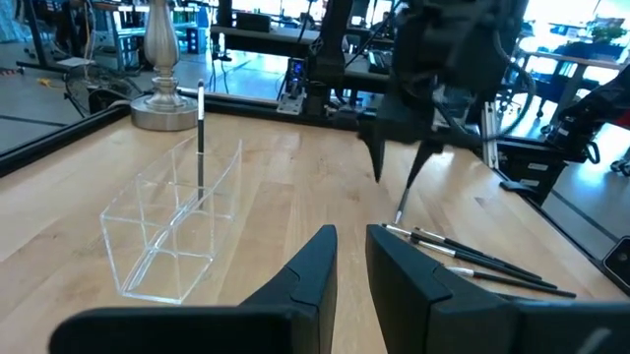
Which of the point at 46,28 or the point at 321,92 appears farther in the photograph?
the point at 46,28

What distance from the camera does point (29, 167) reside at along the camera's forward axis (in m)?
0.409

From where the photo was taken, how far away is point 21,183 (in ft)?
1.238

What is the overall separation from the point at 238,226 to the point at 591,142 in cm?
78.4

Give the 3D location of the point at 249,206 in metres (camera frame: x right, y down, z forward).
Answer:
(-0.085, 0.032, 0.398)

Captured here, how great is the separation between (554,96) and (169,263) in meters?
3.875

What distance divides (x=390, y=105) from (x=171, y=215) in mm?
278

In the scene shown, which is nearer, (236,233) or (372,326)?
(372,326)

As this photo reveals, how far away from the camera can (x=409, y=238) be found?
1.244ft

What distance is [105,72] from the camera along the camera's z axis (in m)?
3.041

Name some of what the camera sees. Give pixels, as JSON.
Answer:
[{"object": "clear tray", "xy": [177, 221]}]

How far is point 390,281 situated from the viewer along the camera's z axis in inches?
3.12

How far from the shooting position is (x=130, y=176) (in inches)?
16.66

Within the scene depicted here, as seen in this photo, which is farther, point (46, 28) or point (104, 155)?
point (46, 28)

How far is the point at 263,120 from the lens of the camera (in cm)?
69.7

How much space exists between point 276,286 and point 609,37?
12.913ft

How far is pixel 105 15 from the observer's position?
3.446 metres

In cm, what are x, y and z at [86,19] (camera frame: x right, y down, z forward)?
(-253.2, -177.4, 345.7)
